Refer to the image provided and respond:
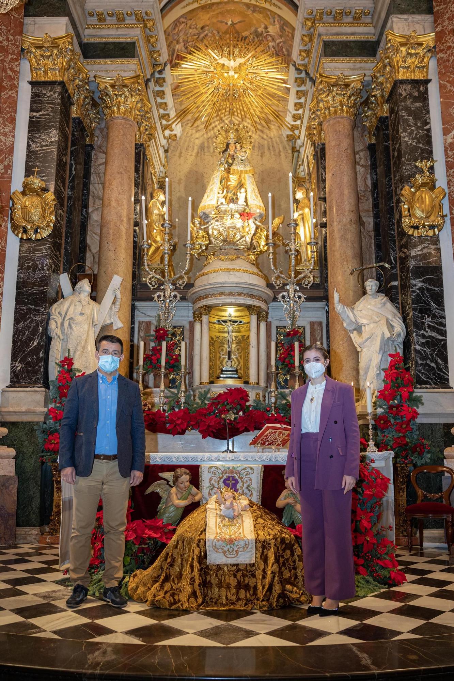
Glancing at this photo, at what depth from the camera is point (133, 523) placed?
4.55 meters

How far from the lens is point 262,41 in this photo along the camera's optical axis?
1453 centimetres

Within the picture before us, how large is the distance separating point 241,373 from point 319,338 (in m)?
1.67

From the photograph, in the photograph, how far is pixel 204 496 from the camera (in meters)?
4.92

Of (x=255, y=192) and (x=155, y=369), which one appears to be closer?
(x=155, y=369)

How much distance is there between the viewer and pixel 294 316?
6633 millimetres

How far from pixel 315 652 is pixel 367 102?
33.3ft

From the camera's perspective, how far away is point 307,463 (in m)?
3.96

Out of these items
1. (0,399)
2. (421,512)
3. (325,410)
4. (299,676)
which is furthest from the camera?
(0,399)

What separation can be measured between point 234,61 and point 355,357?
9.14 meters

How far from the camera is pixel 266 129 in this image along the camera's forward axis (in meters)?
15.5

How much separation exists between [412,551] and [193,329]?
585cm

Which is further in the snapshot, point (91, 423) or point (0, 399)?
point (0, 399)

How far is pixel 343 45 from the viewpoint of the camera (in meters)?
10.9

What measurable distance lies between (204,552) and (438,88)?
26.4ft

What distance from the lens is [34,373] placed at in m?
8.17

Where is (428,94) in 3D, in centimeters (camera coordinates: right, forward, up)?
(320, 914, 390)

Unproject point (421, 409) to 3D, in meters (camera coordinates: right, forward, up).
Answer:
(2.60, 7.73, -0.92)

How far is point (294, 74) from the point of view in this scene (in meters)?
12.7

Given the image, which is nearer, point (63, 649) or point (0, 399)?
point (63, 649)

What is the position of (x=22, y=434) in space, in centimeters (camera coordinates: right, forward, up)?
(-275, 775, -126)

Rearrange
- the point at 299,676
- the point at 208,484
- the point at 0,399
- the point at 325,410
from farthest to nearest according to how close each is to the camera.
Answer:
1. the point at 0,399
2. the point at 208,484
3. the point at 325,410
4. the point at 299,676

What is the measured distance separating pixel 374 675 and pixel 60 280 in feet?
23.7
